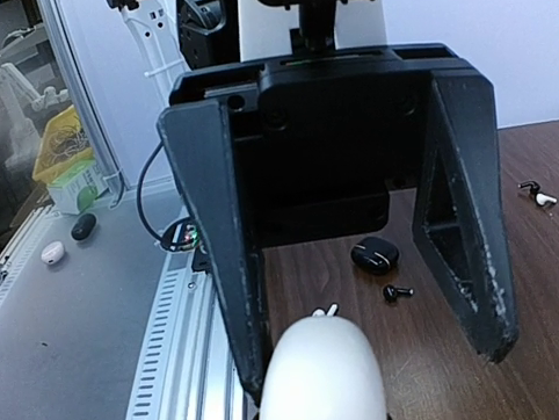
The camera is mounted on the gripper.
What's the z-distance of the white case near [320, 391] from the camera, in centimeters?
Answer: Approximately 5.5 centimeters.
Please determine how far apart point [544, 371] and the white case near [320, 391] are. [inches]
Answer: Approximately 13.5 inches.
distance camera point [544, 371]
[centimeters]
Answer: Approximately 27.8 centimeters.
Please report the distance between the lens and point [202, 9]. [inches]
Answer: Approximately 8.7 inches.
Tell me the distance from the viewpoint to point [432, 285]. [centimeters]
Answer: Approximately 40.4 centimeters.
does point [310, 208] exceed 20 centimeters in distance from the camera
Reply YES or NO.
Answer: NO.
